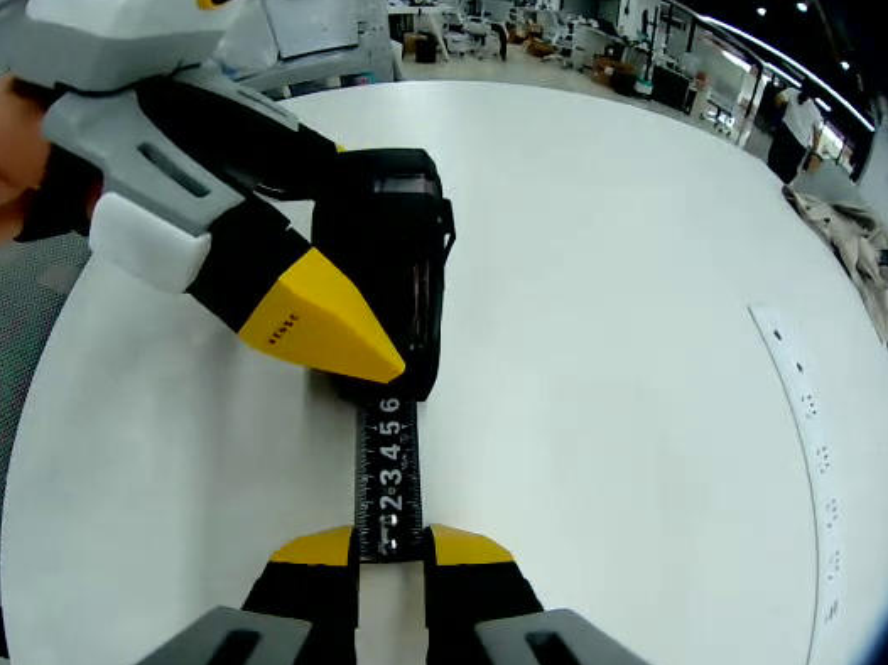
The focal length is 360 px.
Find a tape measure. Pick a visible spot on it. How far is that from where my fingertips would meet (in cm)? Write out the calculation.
Where the fingertips would meet: at (405, 523), depth ~ 12.5 cm
Tape measure: at (385, 464), depth ~ 12.1 cm
Ahead = object depth - fingertip depth = 12.1 - 12.5 = -0.4 cm
Right of the fingertips ~ -0.7 cm
Down from the fingertips ~ -2.5 cm
Total distance = sqrt(ahead**2 + right**2 + down**2) = sqrt((-0.4)**2 + (-0.7)**2 + (-2.5)**2) = 2.6 cm
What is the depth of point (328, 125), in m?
0.323
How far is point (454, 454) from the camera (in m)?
0.141
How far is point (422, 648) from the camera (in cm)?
10.1
